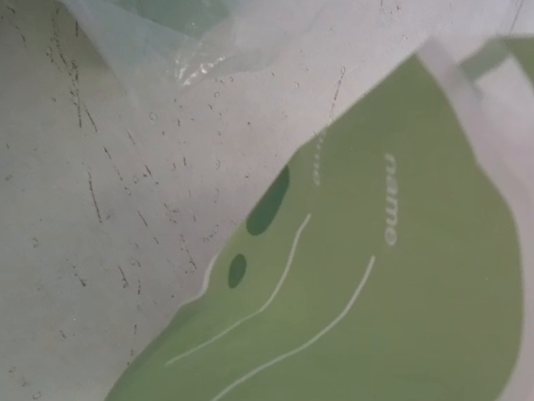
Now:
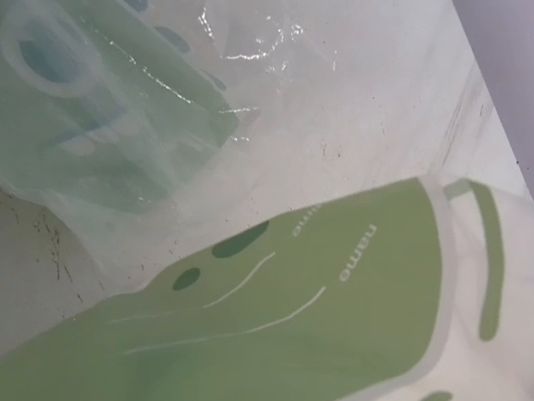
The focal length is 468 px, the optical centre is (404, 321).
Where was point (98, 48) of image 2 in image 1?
out of view
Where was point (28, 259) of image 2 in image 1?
[42, 96]
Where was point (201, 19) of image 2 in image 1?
out of view
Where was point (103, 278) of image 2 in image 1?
[134, 131]
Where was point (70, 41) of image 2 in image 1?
out of view
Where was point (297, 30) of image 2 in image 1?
out of view
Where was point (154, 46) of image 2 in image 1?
out of view
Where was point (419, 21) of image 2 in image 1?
out of view
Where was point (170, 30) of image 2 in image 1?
out of view
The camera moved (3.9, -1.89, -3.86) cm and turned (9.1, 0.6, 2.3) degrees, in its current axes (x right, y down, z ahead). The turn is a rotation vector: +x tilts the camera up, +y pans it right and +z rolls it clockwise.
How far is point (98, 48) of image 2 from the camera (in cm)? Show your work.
Match in image 1: out of view, so can't triangulate
Depth by eye ≈ 27.1 cm
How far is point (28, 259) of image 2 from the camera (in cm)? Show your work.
Match in image 1: (42, 96)
Lens distortion: small, but non-square pixels can throw off triangulation
Depth by eye ≈ 23.7 cm
